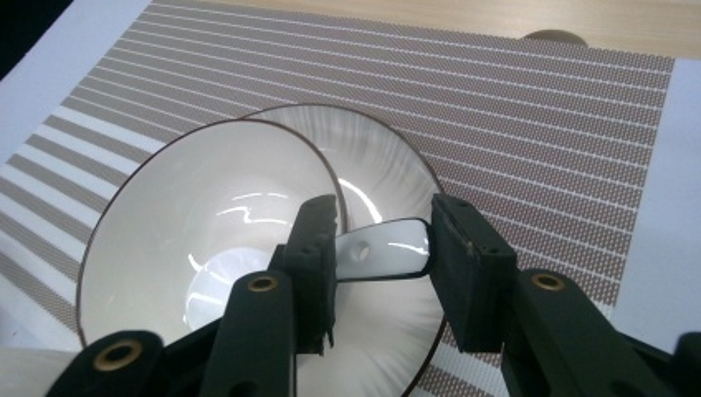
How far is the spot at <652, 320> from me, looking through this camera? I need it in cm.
~15.4 centimetres
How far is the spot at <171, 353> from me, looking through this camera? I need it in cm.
~6.2 centimetres
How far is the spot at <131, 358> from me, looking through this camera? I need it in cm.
~5.5 centimetres
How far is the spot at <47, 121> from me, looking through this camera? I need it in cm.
~32.6 centimetres
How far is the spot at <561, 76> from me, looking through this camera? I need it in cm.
~21.8 centimetres
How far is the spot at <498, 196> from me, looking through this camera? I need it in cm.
~19.4 centimetres
